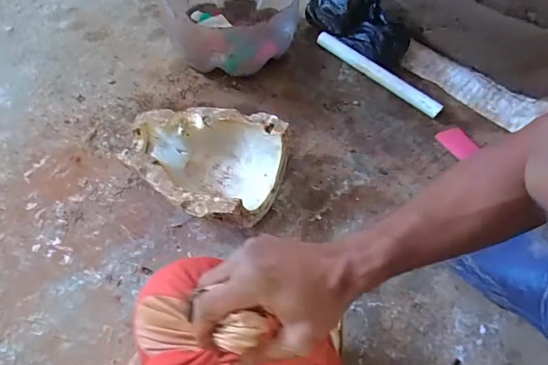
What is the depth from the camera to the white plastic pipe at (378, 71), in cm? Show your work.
Edges: (317, 37), (440, 113)
Physical size parallel to the image plane ≈ 26.8 cm
Size in the image = √((440 - 317)² + (113 - 37)²) = 145 px
Focal length ≈ 410 px
Distance = focal length × physical size / size in the image = 410 × 26.8 / 145 = 75.8 cm
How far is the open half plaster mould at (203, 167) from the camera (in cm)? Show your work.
Edges: (119, 156), (287, 156)
Physical size parallel to the image plane ≈ 24.8 cm
Size in the image = 287 - 119 = 168 px
Distance = focal length × physical size / size in the image = 410 × 24.8 / 168 = 60.5 cm
